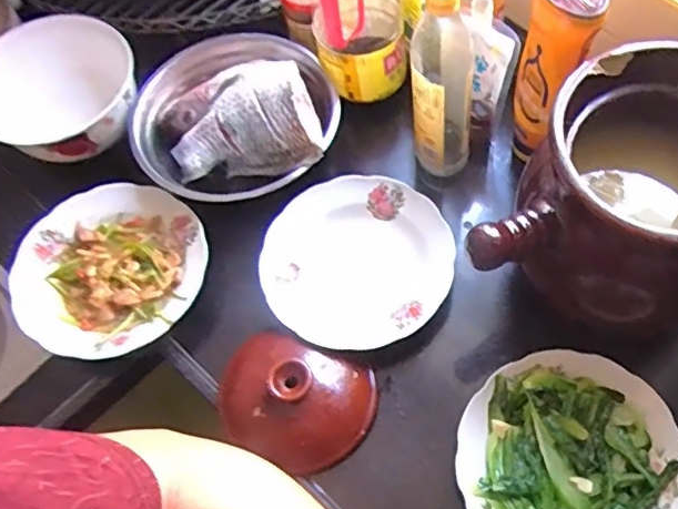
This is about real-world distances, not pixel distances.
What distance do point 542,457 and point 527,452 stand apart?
0.044 feet

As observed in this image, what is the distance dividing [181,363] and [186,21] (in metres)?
0.449

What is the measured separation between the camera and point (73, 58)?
85.2cm

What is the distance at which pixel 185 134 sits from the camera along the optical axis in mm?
758

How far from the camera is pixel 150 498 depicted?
0.329 meters

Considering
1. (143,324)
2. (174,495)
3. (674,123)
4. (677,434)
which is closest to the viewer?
(174,495)

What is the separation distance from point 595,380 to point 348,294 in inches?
10.47

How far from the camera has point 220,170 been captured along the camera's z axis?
2.445 feet

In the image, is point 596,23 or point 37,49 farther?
point 37,49

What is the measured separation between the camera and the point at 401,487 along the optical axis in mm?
576

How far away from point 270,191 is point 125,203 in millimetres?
169

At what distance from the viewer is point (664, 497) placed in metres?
0.501

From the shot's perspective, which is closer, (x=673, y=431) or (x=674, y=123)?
(x=673, y=431)

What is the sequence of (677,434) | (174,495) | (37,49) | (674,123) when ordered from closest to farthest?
(174,495), (677,434), (674,123), (37,49)

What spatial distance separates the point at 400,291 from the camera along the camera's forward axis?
65.1cm

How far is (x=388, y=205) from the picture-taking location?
0.696m

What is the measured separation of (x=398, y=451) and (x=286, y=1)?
0.525 metres

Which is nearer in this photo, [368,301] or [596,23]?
[596,23]

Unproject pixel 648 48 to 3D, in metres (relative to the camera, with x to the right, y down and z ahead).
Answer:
(0.257, -0.171, 0.507)

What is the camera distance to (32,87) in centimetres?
85.2

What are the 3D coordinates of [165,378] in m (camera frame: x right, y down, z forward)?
(-0.190, 0.140, 0.713)

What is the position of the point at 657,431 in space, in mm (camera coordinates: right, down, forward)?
(291, 162, 528)

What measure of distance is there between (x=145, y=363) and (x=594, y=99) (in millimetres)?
523
